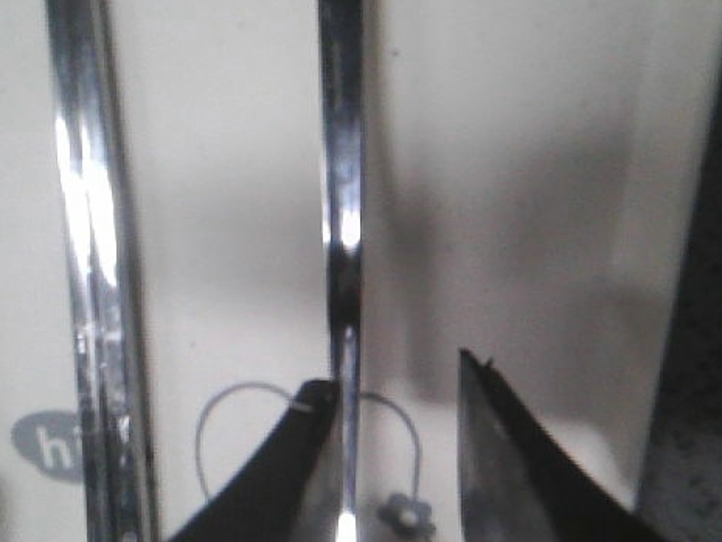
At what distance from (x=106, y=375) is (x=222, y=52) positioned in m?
0.072

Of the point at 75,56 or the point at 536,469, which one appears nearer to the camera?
the point at 536,469

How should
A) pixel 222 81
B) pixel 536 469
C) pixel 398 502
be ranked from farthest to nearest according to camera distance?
pixel 398 502 > pixel 222 81 > pixel 536 469

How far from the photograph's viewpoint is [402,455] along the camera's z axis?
15.8cm

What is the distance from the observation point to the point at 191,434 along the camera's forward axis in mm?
166

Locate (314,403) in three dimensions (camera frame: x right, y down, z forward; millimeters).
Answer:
(-6, 18, 104)

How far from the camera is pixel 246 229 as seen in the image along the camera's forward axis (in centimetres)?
14.8

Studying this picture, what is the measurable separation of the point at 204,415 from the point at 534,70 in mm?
97

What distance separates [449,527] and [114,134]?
4.07 inches

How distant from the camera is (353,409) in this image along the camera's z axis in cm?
15.5

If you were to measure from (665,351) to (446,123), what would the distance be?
0.058 meters

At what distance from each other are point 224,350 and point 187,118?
0.047m

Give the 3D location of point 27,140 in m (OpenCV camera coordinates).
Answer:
(-0.064, -0.025, 0.150)

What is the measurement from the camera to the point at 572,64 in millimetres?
126

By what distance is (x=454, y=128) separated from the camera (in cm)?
13.3

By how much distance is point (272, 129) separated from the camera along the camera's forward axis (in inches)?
5.50

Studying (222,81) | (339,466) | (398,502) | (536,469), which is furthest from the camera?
(398,502)

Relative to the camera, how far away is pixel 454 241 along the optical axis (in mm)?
141

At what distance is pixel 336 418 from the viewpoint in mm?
103

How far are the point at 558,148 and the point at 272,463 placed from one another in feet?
0.245

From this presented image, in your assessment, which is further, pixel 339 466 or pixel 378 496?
pixel 378 496

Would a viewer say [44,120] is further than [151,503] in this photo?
No

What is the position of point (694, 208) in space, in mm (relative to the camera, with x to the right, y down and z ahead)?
(58, -11, 130)
